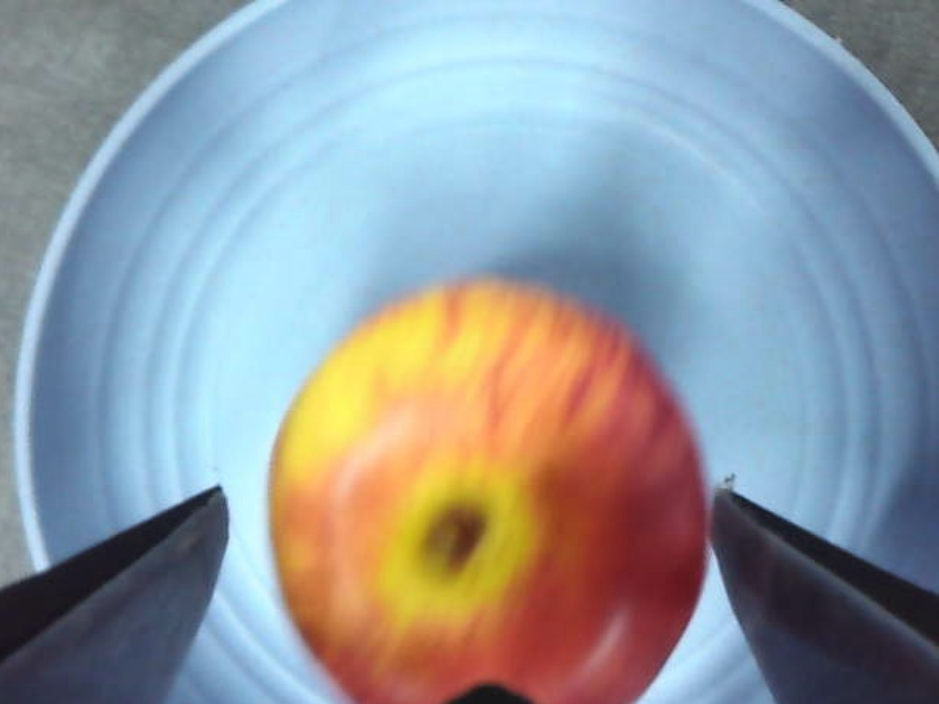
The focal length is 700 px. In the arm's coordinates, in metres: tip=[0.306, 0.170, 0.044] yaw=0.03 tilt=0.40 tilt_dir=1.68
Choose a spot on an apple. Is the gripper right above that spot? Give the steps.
Apple: at (488, 501)
Spot straight below the gripper: (478, 506)
Error right in the picture ≈ 0.002 m
Error up in the picture ≈ 0.005 m
Picture right, in the arm's axes = (cos(yaw), sin(yaw)) = (cos(0.03), sin(0.03)) = (1.000, 0.030)
Picture up, in the arm's axes = (-sin(yaw), cos(yaw)) = (-0.030, 1.000)
Move = error right × picture right + error up × picture up = 0.002 × (1.000, 0.030) + 0.005 × (-0.030, 1.000) = (0.002, 0.005) m
New position = tip + move = (0.306, 0.170) + (0.002, 0.005) = (0.308, 0.175) m
Distance to move = √(0.002² + 0.005²) = 0.005 m
Lined up (within 0.02 m)? 0.005 < 0.02, so yes
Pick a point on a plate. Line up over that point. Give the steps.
Plate: at (482, 140)
Spot straight below the gripper: (478, 506)
Error right in the picture ≈ -0.001 m
Error up in the picture ≈ 0.079 m
Picture right, in the arm's axes = (cos(yaw), sin(yaw)) = (cos(0.03), sin(0.03)) = (1.000, 0.030)
Picture up, in the arm's axes = (-sin(yaw), cos(yaw)) = (-0.030, 1.000)
Move = error right × picture right + error up × picture up = -0.001 × (1.000, 0.030) + 0.079 × (-0.030, 1.000) = (-0.003, 0.079) m
New position = tip + move = (0.306, 0.170) + (-0.003, 0.079) = (0.303, 0.249) m
Distance to move = √((-0.003)² + 0.079²) = 0.079 m
Lined up before the move (within 0.02 m)? 0.079 ≥ 0.02, so no
